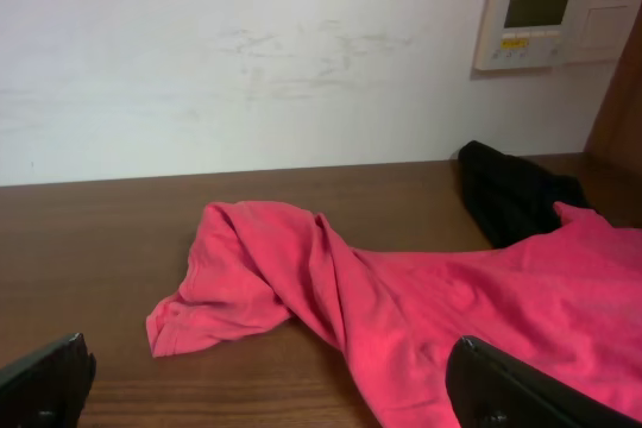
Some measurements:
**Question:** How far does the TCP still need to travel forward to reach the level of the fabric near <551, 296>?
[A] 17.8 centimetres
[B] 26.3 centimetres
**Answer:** [A] 17.8 centimetres

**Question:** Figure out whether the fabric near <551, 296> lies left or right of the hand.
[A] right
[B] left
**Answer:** [A] right

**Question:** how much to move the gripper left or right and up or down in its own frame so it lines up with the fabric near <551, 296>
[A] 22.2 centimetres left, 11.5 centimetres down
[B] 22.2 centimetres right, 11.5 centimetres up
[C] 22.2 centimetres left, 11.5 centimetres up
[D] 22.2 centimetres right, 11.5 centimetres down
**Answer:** [D] 22.2 centimetres right, 11.5 centimetres down

